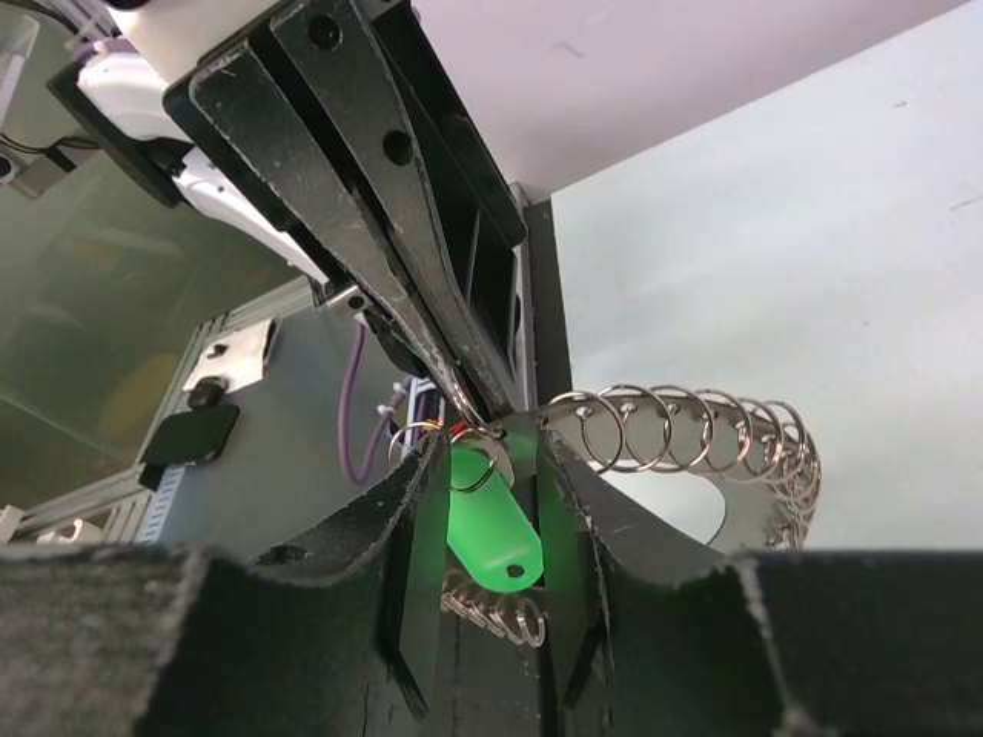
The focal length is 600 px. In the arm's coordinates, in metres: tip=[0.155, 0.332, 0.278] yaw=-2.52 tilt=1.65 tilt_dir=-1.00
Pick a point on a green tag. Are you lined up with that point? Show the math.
Green tag: at (493, 538)
Where the gripper would land if lowered vertically: (524, 476)
Error right in the image ≈ -0.015 m
Error up in the image ≈ -0.010 m
Image right, in the arm's axes = (cos(yaw), sin(yaw)) = (cos(-2.52), sin(-2.52)) = (-0.813, -0.582)
Image up, in the arm's axes = (-sin(yaw), cos(yaw)) = (0.582, -0.813)
Move = error right × image right + error up × image up = -0.015 × (-0.813, -0.582) + (-0.010) × (0.582, -0.813) = (0.006, 0.017) m
Target = tip + move = (0.155, 0.332) + (0.006, 0.017) = (0.161, 0.349) m
Distance to move = √(0.006² + 0.017²) = 0.018 m
Lined up (within 0.02 m)? 0.018 < 0.02, so yes
